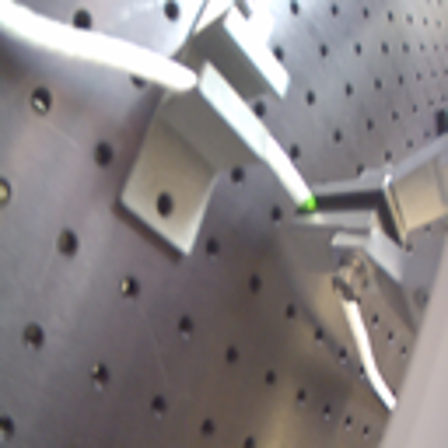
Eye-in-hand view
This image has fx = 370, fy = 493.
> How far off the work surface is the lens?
11.6 cm
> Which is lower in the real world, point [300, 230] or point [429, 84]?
point [429, 84]
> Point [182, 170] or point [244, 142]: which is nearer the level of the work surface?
point [182, 170]
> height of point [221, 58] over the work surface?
1.6 cm
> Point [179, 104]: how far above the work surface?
1.6 cm
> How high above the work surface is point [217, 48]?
1.8 cm
